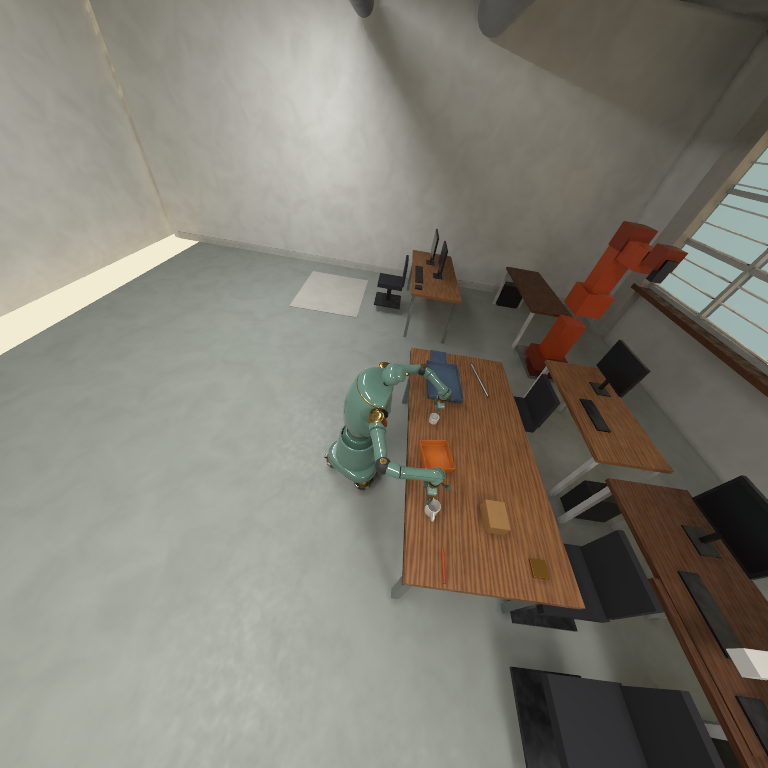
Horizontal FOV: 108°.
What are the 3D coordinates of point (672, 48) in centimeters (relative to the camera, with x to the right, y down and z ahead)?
(367.8, -427.8, 351.9)

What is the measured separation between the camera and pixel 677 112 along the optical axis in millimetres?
3894

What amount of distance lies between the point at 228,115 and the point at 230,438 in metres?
5.124

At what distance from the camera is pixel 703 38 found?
344.6 centimetres

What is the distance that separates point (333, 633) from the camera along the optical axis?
1.789 meters

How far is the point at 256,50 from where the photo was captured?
3.844m

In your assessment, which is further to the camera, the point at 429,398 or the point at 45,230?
the point at 45,230

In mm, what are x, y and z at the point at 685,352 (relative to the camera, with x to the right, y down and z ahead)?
(4038, -422, 3697)

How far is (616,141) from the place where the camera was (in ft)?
13.622

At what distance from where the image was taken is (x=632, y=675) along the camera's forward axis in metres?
1.842

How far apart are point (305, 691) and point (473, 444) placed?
5.914ft

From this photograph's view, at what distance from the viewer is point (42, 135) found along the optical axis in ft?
11.537

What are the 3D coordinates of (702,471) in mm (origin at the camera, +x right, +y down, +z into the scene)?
(3665, 1007, 3176)

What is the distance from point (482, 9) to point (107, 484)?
20.290 ft

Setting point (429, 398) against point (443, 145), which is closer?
point (429, 398)

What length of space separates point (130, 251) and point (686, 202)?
884.1 centimetres

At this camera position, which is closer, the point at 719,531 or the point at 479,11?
the point at 719,531

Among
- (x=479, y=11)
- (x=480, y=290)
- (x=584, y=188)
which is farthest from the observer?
(x=480, y=290)

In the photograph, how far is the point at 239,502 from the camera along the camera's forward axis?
7.450ft

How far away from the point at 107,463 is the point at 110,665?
4.747 ft

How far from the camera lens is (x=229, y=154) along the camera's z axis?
4.680 meters

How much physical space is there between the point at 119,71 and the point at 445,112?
488.9 centimetres

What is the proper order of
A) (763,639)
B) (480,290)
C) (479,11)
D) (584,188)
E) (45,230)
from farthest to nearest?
1. (480,290)
2. (584,188)
3. (45,230)
4. (479,11)
5. (763,639)
